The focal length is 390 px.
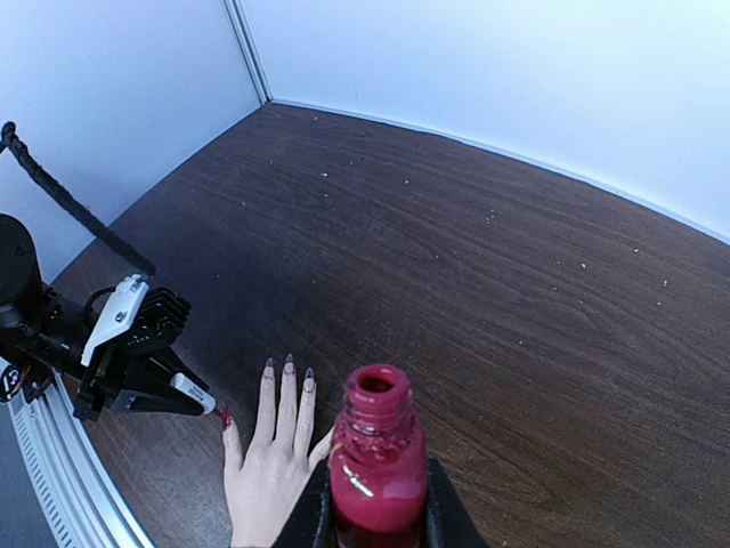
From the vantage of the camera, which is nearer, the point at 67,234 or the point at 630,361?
the point at 630,361

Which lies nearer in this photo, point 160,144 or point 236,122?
point 160,144

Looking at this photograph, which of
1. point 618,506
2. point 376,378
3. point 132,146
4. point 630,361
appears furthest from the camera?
point 132,146

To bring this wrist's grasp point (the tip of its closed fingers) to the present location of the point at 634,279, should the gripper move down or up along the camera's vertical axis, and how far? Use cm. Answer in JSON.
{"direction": "up", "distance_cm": 4.6}

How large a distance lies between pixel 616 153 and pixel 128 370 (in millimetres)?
628

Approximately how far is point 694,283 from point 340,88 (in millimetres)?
708

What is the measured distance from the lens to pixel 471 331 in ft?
1.293

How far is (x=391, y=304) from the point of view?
0.434 metres

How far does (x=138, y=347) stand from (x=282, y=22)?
744mm

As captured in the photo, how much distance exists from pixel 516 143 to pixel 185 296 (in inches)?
21.84

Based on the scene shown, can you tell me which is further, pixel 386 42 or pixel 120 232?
pixel 120 232

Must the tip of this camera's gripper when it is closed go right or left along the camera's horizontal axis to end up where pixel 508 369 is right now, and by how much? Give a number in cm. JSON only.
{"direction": "right", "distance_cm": 13.5}

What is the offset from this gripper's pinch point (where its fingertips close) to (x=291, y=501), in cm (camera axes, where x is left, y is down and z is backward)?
(6.9, 14.2, -19.4)

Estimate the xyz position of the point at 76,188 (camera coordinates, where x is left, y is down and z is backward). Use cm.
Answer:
(59.6, -16.8, -61.9)

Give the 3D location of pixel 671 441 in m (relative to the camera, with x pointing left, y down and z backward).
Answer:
(-0.292, 0.164, -0.271)

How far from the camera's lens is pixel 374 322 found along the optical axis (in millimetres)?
423

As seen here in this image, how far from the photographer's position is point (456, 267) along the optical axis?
45.0cm

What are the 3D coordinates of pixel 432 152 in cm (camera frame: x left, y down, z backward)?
(-10.2, -19.5, -60.8)

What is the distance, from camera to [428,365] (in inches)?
14.91

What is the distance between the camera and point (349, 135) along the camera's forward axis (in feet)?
2.254

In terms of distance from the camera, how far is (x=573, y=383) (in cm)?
33.6

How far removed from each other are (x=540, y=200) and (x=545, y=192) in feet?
0.074

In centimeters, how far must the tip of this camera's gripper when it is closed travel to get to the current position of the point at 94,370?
23.4

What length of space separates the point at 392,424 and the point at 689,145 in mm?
560

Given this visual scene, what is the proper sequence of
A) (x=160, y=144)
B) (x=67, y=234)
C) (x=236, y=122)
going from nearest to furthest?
(x=67, y=234), (x=160, y=144), (x=236, y=122)

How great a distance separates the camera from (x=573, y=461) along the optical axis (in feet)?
0.947

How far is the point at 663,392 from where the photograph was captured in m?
0.303
